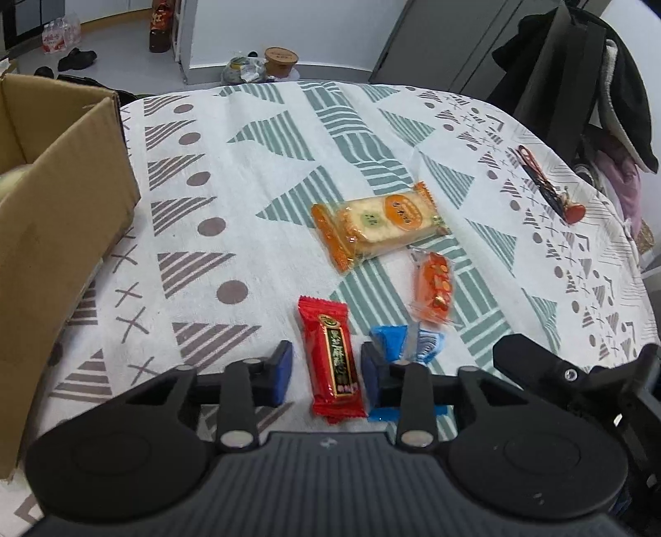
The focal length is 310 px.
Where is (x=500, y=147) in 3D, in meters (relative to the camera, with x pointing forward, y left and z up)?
(0.362, -0.247, 0.182)

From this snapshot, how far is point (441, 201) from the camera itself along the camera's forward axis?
25.6 centimetres

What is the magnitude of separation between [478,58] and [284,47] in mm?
767

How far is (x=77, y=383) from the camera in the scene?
0.114m

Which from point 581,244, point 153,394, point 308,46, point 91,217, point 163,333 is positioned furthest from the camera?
point 308,46

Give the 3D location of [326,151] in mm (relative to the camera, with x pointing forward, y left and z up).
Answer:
(247, 1, 105)

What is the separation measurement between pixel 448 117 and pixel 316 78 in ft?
3.607

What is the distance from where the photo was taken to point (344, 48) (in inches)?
43.52

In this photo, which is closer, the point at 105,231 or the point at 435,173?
the point at 105,231

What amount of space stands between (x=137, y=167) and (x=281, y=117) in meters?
0.135

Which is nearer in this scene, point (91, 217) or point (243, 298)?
point (91, 217)

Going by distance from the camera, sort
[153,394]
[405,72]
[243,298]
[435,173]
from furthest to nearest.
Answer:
1. [405,72]
2. [435,173]
3. [243,298]
4. [153,394]

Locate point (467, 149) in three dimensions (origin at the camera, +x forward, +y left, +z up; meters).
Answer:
(0.321, -0.169, 0.151)

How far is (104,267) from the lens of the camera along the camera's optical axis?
0.148m

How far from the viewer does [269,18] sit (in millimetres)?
841

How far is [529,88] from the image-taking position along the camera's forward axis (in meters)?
0.447

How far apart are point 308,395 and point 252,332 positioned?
4.4 cm

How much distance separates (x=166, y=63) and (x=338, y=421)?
148.4 centimetres

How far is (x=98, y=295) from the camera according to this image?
0.140 meters

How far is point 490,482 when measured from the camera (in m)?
0.042

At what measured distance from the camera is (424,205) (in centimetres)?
21.7

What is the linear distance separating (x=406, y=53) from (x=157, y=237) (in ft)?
4.676

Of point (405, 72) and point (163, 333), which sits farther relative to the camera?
point (405, 72)
